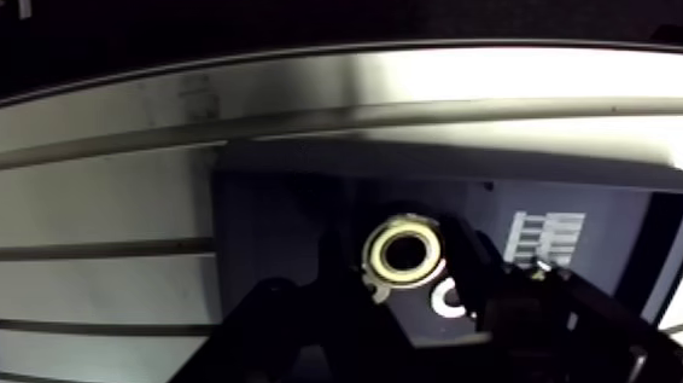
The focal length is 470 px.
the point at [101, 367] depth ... 227mm
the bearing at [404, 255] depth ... 180mm
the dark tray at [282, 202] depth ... 177mm
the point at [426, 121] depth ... 174mm
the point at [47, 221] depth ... 183mm
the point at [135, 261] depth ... 194mm
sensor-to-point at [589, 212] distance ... 184mm
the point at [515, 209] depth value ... 182mm
